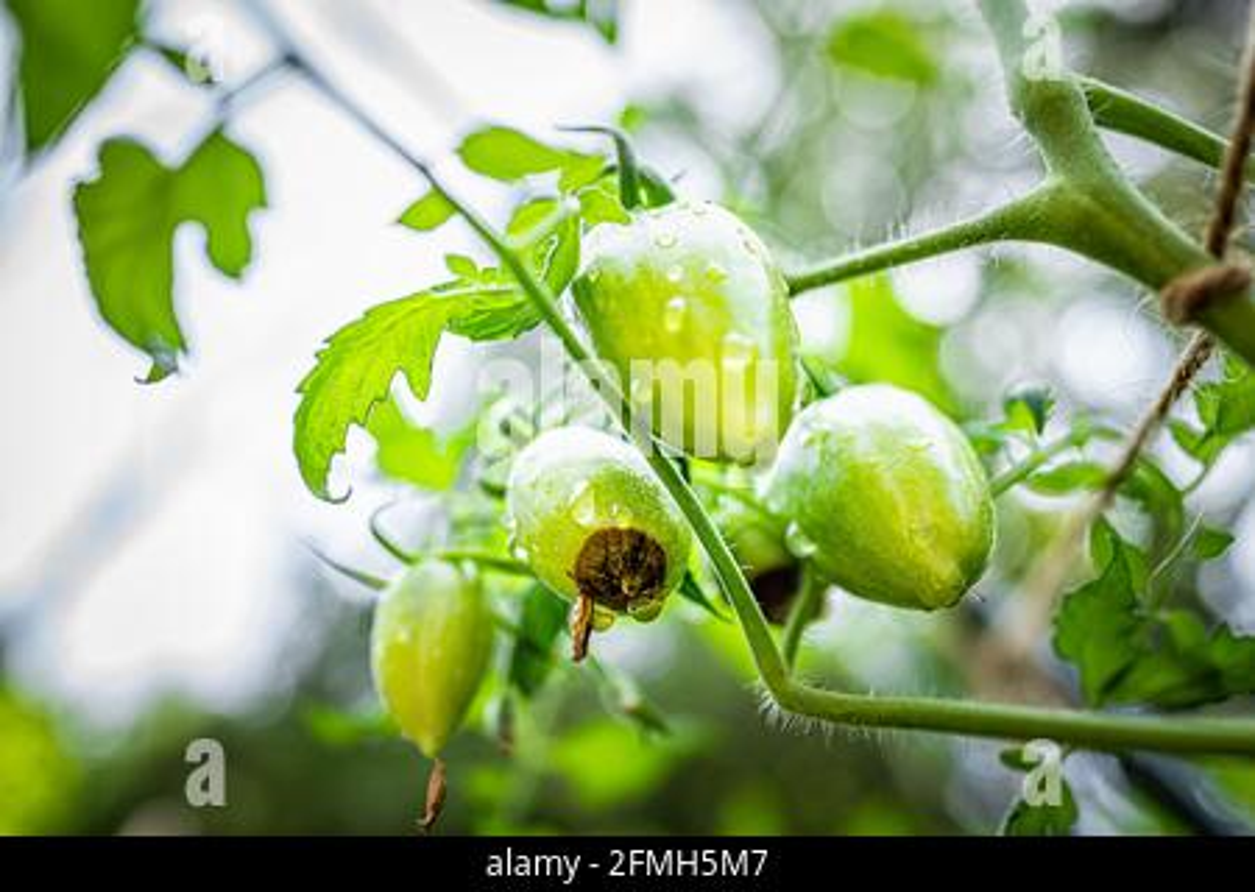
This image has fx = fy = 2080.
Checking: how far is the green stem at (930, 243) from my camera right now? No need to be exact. around 0.33 m
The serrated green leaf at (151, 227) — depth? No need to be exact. around 0.33 m
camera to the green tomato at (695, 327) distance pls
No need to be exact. around 0.31 m
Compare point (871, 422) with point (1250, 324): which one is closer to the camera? point (1250, 324)
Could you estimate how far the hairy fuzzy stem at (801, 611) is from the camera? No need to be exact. around 0.38 m
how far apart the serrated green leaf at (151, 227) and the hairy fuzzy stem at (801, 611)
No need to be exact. around 0.13 m
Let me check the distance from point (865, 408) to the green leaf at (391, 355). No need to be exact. around 0.08 m
